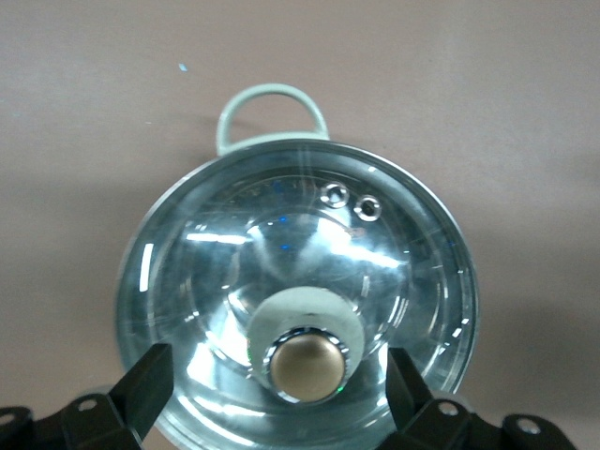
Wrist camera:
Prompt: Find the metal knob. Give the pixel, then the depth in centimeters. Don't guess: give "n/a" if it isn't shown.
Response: (x=305, y=367), 18.5 cm

